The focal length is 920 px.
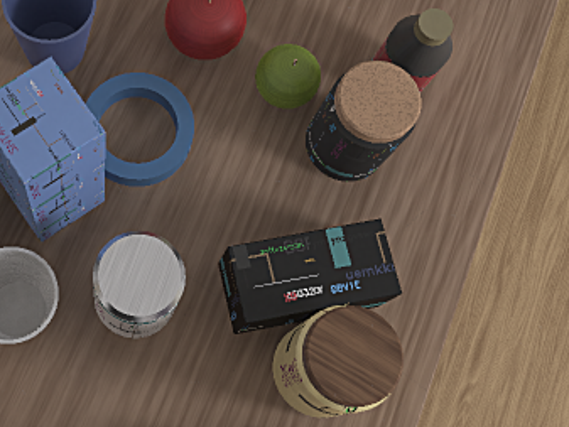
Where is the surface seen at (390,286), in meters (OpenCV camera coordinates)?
(0.087, 0.060, 0.800)

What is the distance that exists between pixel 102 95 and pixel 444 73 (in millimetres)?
343

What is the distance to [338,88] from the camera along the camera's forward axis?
78.5 centimetres

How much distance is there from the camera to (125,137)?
866mm

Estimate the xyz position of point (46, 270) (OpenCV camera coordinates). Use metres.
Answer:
(-0.196, 0.049, 0.744)

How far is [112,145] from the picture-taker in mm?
861

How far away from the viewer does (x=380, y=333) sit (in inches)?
28.75

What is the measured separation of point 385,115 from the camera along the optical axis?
78.5 cm

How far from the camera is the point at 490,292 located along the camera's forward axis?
1.698m

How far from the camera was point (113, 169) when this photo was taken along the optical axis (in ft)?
2.725

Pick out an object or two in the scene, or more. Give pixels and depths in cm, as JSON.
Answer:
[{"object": "box", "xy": [44, 147], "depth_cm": 65.0}, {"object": "cup", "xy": [51, 10], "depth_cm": 86.0}]

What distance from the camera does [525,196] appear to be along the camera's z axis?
1758 millimetres
